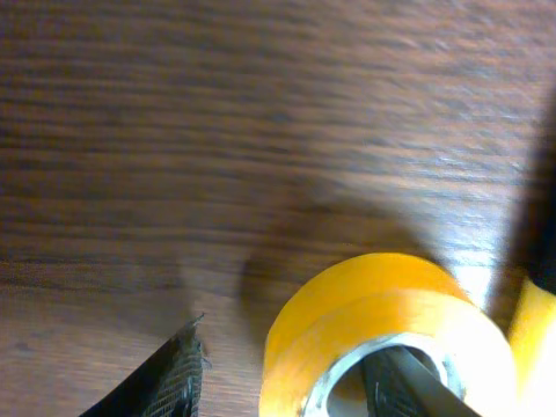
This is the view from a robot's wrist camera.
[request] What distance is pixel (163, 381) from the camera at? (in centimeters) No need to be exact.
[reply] 7 centimeters
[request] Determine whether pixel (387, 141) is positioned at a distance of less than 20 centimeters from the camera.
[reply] yes
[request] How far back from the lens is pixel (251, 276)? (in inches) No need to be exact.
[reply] 4 inches
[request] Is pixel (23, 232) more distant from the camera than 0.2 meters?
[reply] no
